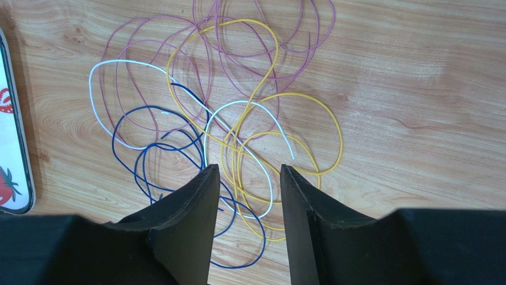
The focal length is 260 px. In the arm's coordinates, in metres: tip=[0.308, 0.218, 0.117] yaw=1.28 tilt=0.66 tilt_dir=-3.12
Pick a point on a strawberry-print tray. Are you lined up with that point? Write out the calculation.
Strawberry-print tray: pixel (16, 181)
Spot straight below the gripper: (275, 133)
Offset right in the image ≈ -0.362 m
Offset up in the image ≈ -0.084 m
Image right, in the arm's axes = (cos(yaw), sin(yaw)) = (cos(1.28), sin(1.28)) = (0.287, 0.958)
Image up, in the arm's axes = (-sin(yaw), cos(yaw)) = (-0.958, 0.287)
Move = offset right × image right + offset up × image up = -0.362 × (0.287, 0.958) + (-0.084) × (-0.958, 0.287) = (-0.023, -0.371) m
Target = tip + move = (0.308, 0.218) + (-0.023, -0.371) = (0.285, -0.153) m
Distance to move = √((-0.023)² + (-0.371)²) = 0.372 m
Lined up (within 0.02 m)? 0.372 ≥ 0.02, so no
